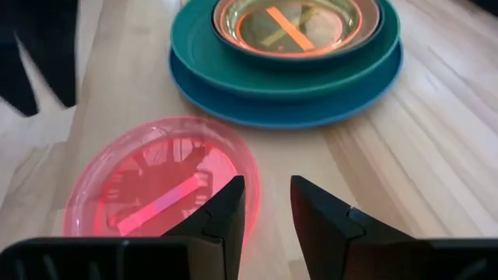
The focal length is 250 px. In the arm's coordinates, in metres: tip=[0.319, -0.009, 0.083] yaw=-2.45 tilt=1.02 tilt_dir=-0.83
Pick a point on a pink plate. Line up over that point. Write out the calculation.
Pink plate: pixel (210, 167)
Where the gripper would land: (273, 245)
Gap right in the image ≈ -0.051 m
Gap up in the image ≈ 0.067 m
Image right, in the arm's axes = (cos(yaw), sin(yaw)) = (cos(-2.45), sin(-2.45)) = (-0.770, -0.638)
Image up, in the arm's axes = (-sin(yaw), cos(yaw)) = (0.638, -0.770)
Move = gap right · image right + gap up · image up = -0.051 · (-0.770, -0.638) + 0.067 · (0.638, -0.770) = (0.082, -0.019) m
Target = tip + move = (0.319, -0.009) + (0.082, -0.019) = (0.401, -0.028) m
Distance to move = √(0.082² + (-0.019)²) = 0.084 m
Lined up already (within 0.02 m)? 0.084 ≥ 0.02, so no
